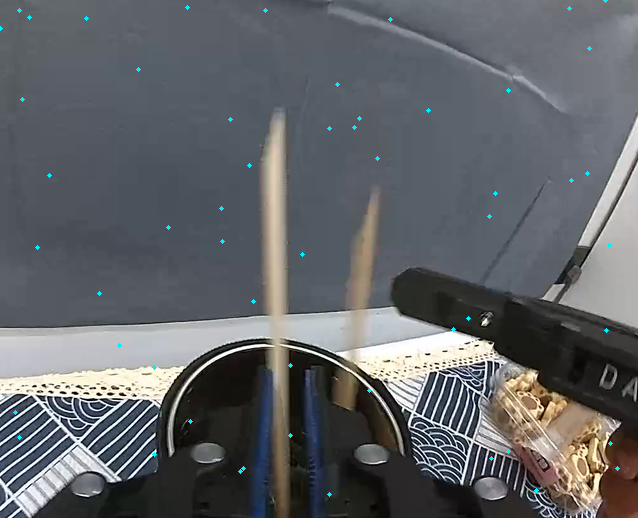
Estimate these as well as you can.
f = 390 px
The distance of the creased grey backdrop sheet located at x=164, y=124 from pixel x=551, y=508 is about 49.0 centimeters.
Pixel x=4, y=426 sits 21.0 centimeters from the camera.
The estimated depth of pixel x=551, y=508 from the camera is 28.7 centimeters.
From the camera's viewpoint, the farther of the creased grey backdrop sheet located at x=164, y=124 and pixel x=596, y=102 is pixel x=596, y=102.
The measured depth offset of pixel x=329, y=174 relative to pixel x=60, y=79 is 13.1 centimeters.
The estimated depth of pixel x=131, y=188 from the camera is 25.4 centimeters.
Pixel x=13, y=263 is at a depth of 23.9 centimeters.
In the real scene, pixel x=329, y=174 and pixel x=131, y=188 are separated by 15.7 centimeters, point to point.
